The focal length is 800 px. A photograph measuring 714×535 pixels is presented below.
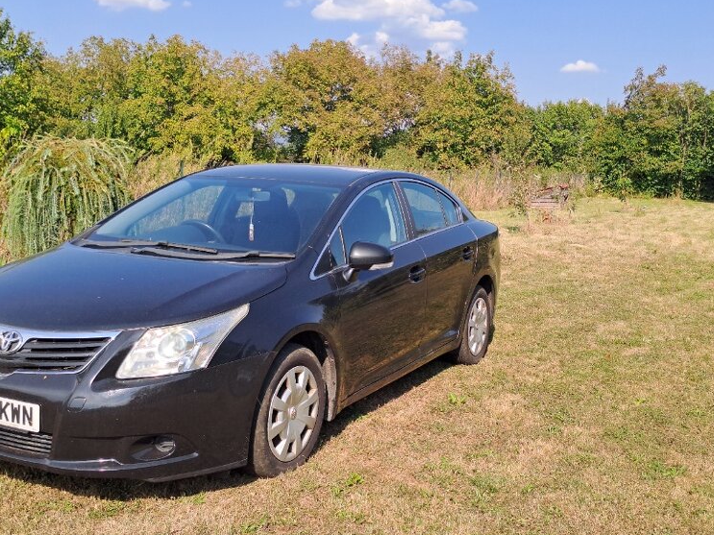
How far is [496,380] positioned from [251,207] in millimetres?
2487

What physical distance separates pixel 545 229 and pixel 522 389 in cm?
1199

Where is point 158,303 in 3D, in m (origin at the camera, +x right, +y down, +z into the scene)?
(-0.96, 0.17, 3.86)

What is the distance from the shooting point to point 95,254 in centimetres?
470

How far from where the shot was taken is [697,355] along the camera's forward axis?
23.3 ft

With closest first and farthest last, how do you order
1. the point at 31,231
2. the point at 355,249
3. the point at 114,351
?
the point at 114,351 → the point at 355,249 → the point at 31,231

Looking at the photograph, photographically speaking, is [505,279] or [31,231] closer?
[31,231]

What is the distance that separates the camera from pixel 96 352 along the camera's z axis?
3.63m

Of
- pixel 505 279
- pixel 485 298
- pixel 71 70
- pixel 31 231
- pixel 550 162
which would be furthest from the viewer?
pixel 71 70

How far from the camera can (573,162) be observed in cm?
3459

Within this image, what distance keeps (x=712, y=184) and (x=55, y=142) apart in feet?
102

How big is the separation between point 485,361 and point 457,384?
762 mm

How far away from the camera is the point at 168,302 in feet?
12.7

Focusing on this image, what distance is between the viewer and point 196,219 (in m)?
5.09

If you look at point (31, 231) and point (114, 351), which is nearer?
point (114, 351)

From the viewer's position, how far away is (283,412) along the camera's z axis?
4179 mm

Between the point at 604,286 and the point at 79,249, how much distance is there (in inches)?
296

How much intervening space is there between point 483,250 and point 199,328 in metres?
3.34

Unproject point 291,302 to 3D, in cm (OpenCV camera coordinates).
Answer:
(-34, 18, 421)

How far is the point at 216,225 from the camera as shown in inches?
196

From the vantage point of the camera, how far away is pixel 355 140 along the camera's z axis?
44344mm

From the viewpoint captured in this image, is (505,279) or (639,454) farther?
(505,279)

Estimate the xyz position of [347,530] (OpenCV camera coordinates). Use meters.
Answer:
(-0.04, 1.23, 3.73)
